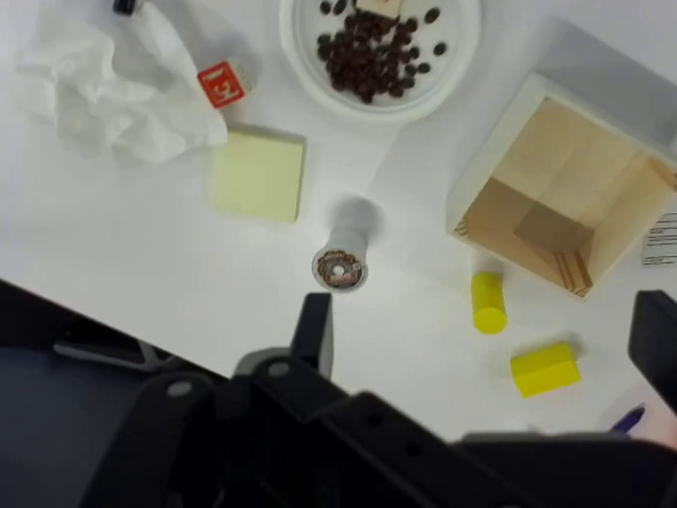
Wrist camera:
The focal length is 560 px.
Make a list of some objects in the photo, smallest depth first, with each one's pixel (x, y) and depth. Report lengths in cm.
crumpled white tissue: [133, 87], 47.3 cm
yellow cylinder: [489, 316], 48.0 cm
white paper cup: [341, 265], 49.7 cm
yellow sticky note pad: [254, 175], 51.0 cm
yellow block: [552, 367], 53.5 cm

